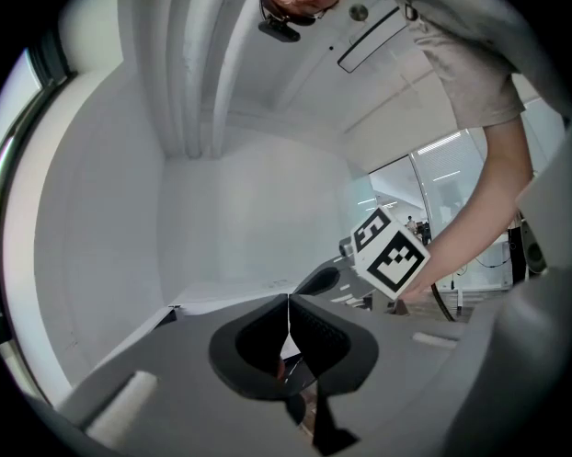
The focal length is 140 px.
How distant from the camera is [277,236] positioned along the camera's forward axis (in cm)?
125.3

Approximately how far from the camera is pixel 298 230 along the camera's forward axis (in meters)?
1.366

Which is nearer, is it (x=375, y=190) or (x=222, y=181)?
(x=222, y=181)

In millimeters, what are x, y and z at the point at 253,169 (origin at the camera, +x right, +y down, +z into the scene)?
(-306, -550, 1225)

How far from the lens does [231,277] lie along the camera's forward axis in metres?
1.028

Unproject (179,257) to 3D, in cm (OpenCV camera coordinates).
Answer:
(-79.0, 22.0, 88.3)

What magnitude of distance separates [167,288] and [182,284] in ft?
0.398

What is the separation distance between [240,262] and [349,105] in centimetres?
273.6

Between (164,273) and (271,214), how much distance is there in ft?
3.279

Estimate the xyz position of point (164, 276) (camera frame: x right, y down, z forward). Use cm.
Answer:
(-90.0, 35.5, 81.0)

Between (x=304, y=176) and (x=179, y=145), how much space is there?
1.241 meters

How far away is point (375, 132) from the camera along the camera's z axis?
1938 mm

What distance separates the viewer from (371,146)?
2076 millimetres

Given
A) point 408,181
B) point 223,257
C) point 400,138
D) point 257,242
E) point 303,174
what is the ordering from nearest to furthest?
point 223,257, point 257,242, point 303,174, point 400,138, point 408,181

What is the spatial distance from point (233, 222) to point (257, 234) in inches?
8.92

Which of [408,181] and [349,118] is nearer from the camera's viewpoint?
[349,118]

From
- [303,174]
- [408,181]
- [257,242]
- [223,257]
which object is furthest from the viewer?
[408,181]

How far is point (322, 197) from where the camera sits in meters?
1.577

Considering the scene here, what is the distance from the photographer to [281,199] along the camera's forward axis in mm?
1321

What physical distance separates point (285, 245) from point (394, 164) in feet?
8.240

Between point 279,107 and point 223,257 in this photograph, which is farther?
point 279,107

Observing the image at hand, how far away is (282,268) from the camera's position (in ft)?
4.045

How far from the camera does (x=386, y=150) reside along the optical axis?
192.7 centimetres
